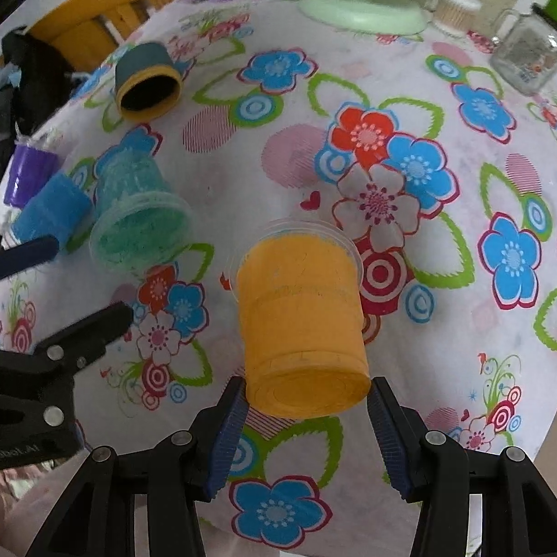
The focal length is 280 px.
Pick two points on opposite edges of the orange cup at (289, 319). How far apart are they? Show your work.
Real size ≈ 5.4 cm
Endpoints: (239, 324), (363, 314)
Size in the image = √((363 - 239)² + (324 - 314)²) = 124 px
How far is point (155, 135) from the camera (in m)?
0.20
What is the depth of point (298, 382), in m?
0.10
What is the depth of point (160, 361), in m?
0.20
